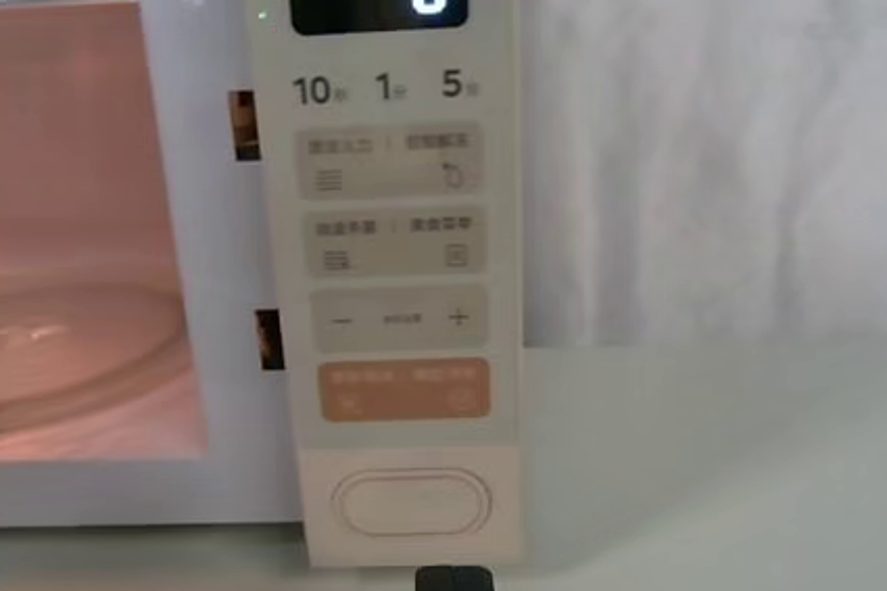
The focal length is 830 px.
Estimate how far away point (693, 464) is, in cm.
39.0
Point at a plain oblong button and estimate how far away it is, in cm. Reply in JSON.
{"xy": [414, 502], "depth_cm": 30.0}
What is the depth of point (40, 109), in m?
0.543
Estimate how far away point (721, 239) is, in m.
0.590
